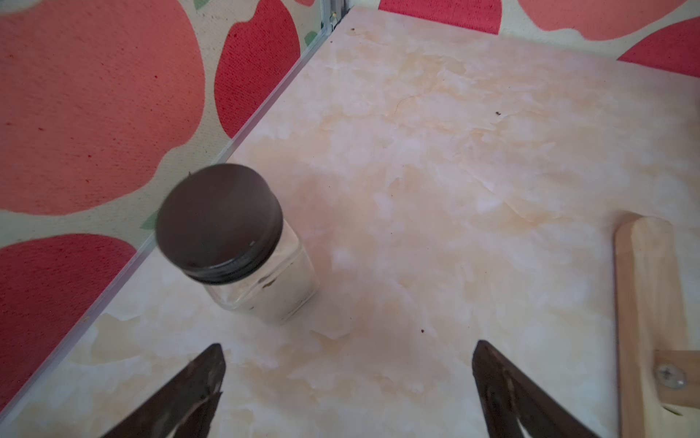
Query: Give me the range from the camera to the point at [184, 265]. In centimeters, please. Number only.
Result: 8.3
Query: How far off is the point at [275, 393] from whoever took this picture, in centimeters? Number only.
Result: 15.2
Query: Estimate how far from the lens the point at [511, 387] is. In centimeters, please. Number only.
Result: 7.3
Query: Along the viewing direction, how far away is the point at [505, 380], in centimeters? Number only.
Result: 7.5
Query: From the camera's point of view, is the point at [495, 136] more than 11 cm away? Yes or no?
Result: Yes.
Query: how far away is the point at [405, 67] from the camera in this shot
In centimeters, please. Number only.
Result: 29.8
